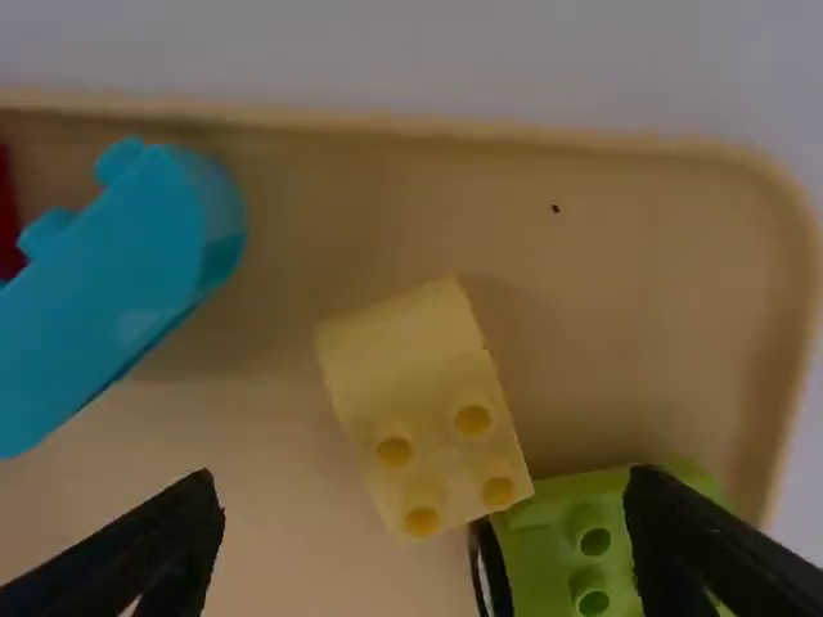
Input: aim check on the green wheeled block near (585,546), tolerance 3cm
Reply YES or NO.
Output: NO
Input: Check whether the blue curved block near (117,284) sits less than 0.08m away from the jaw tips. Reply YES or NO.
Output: YES
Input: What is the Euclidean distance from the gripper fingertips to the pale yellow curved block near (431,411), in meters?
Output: approximately 0.016m
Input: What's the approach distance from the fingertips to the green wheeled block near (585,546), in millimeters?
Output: approximately 8mm
